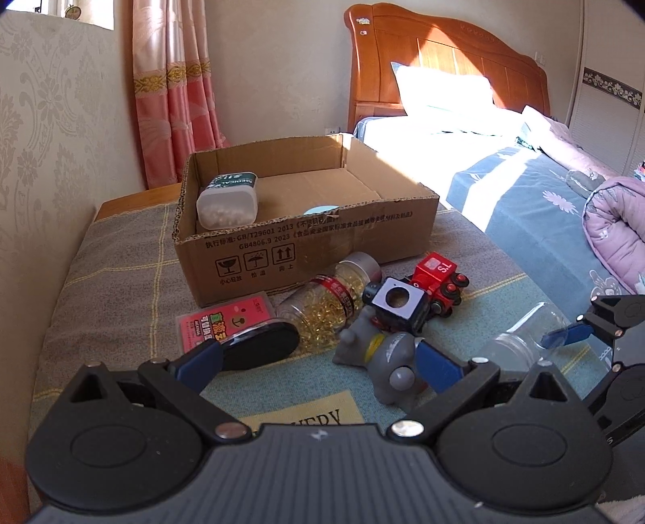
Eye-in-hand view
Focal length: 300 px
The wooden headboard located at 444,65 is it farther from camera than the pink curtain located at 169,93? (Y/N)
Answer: Y.
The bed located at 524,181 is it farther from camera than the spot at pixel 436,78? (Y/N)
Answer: N.
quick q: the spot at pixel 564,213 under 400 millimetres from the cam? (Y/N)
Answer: N.
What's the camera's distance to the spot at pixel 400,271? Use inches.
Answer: 12.3 inches.
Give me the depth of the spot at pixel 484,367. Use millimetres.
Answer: 84 millimetres.
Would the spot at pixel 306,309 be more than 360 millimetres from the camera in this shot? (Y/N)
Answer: N.
